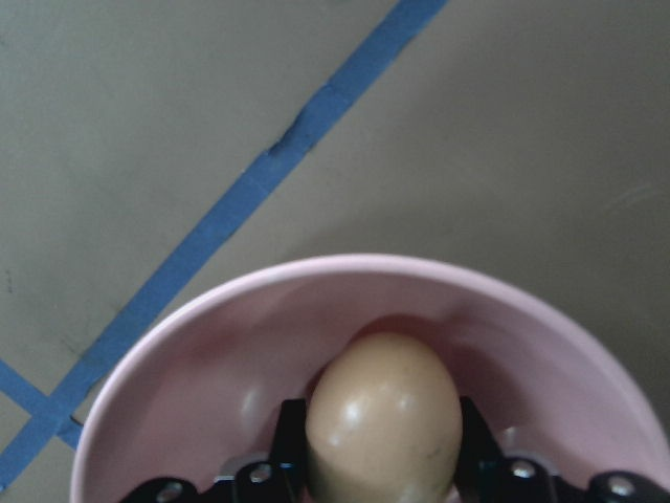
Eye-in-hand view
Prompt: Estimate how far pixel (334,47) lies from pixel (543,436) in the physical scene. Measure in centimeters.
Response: 12.6 cm.

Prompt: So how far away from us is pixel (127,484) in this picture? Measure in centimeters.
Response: 13.1 cm.

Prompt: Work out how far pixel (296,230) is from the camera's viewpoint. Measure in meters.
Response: 0.148 m.

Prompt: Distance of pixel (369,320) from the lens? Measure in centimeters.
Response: 14.1 cm.

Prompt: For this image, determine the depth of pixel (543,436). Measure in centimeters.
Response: 13.7 cm.

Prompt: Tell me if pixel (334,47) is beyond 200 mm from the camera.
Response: No.

